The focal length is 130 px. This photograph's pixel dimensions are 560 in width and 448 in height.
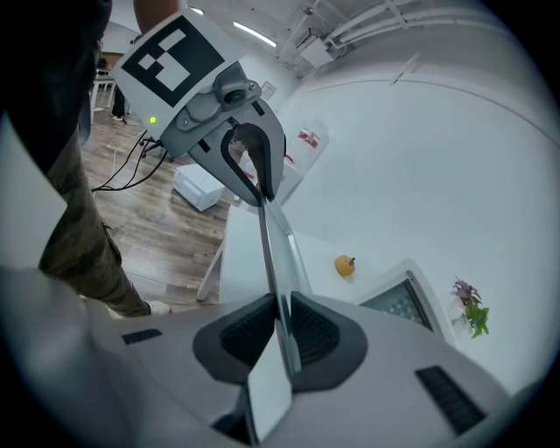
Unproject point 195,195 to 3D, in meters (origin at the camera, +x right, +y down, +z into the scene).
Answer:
(-0.839, -0.304, 1.136)

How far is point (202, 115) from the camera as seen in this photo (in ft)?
0.271

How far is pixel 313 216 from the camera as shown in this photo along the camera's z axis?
962mm

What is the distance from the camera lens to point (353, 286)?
547 mm

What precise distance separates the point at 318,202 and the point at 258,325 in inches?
38.05

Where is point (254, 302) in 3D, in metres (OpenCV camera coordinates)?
(-0.021, 0.057, 0.090)

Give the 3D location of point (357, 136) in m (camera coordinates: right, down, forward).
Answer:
(0.576, -0.684, 0.809)

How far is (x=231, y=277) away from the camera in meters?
0.256

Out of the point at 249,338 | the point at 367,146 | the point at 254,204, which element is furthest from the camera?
the point at 367,146

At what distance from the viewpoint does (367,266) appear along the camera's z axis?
21.90 inches

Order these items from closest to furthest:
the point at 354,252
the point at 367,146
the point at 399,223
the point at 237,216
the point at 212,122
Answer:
the point at 212,122 → the point at 237,216 → the point at 399,223 → the point at 354,252 → the point at 367,146

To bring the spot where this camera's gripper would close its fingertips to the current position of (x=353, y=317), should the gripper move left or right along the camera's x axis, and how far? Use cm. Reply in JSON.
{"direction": "right", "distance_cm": 4.4}

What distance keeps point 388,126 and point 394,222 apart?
68.2 cm

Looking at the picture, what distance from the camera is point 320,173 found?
1043mm

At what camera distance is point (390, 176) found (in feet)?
1.861

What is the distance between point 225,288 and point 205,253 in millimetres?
966

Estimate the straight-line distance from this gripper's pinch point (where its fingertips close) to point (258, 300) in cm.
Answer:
1.7

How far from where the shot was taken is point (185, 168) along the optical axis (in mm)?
1125

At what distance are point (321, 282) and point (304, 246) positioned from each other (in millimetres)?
154

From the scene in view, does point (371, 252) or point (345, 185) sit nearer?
point (371, 252)

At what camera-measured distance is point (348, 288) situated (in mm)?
509

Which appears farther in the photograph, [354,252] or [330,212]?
[330,212]

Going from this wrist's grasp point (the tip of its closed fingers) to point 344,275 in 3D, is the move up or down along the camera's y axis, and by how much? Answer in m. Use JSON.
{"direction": "down", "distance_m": 0.165}

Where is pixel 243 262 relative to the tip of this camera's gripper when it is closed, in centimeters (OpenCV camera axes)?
(-8.3, 3.1, 19.5)

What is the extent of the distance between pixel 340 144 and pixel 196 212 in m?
1.500

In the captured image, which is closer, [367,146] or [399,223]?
[399,223]

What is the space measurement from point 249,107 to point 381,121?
44.07 inches
